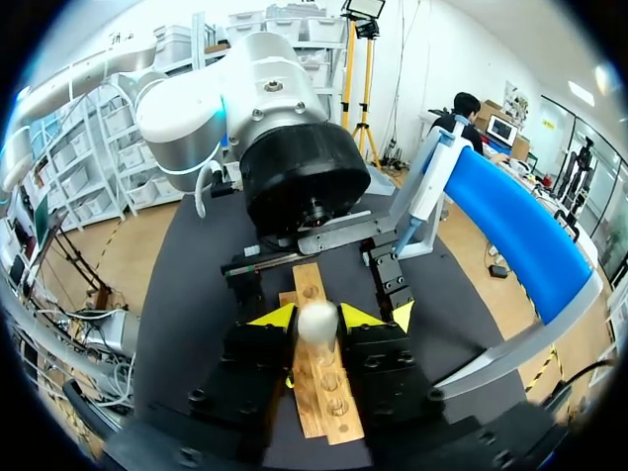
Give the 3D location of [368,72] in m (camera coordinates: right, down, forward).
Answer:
(0.474, -1.438, 1.389)

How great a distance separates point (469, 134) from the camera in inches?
41.74

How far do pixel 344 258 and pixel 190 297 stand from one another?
1.041 feet

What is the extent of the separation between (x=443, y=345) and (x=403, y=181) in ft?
7.436

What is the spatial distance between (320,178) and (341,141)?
0.072 ft

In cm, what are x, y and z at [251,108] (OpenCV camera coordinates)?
(-5.0, -9.9, 13.7)

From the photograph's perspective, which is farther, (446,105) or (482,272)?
(446,105)

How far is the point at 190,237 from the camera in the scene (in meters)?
0.454

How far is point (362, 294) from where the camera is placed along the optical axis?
0.354 meters

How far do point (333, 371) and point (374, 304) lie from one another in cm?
17.3

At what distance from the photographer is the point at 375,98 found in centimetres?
192.0

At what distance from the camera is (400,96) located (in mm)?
1931

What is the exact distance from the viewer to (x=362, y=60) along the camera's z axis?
157.3 centimetres

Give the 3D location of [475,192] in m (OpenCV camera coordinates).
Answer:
(0.183, -0.048, 0.181)

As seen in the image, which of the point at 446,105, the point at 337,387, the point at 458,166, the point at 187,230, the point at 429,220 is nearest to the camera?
the point at 337,387

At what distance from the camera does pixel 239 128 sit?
0.477 feet

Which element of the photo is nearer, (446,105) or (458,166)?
(458,166)

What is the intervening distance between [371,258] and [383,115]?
2.519m

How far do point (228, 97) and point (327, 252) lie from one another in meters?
0.335

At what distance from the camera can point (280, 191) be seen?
0.289 ft

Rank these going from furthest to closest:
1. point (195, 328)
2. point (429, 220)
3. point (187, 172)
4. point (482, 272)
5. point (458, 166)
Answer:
point (482, 272) → point (429, 220) → point (195, 328) → point (187, 172) → point (458, 166)

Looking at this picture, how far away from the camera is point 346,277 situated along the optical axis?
38.1 cm

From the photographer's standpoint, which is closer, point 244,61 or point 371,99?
point 244,61
